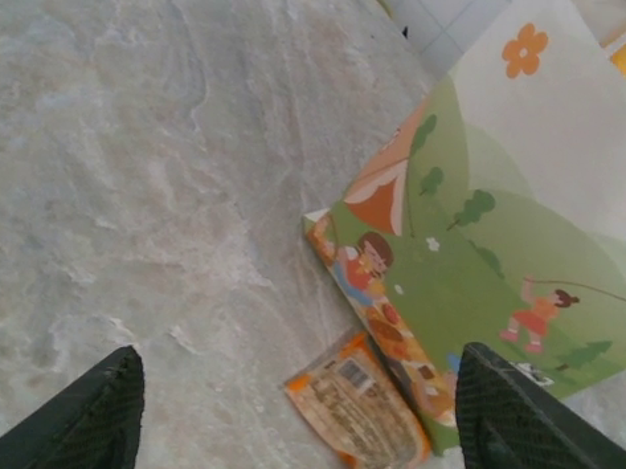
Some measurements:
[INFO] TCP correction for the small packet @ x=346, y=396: 3.3cm to the right and 20.6cm down
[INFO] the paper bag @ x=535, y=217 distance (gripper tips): 18.8cm
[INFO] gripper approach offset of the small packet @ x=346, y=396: 17.5cm
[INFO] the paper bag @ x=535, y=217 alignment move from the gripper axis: 11.2cm to the right and 5.0cm down
